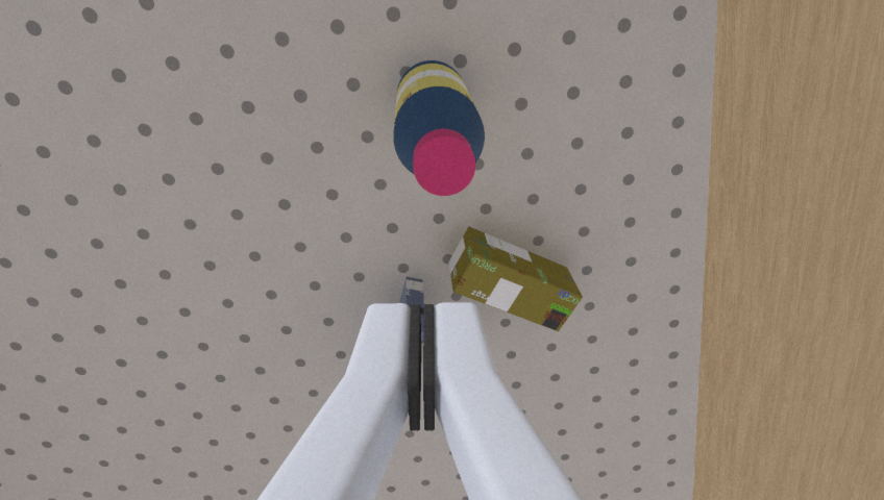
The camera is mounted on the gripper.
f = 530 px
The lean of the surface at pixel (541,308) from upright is 90 degrees.
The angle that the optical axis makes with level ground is 62 degrees.
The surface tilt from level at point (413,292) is 90 degrees.
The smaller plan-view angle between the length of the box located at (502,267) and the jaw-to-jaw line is 26 degrees.
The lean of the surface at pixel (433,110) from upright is 22 degrees.
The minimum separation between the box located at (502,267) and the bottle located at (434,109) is 3.4 inches.
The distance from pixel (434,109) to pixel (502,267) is 6.5 inches.
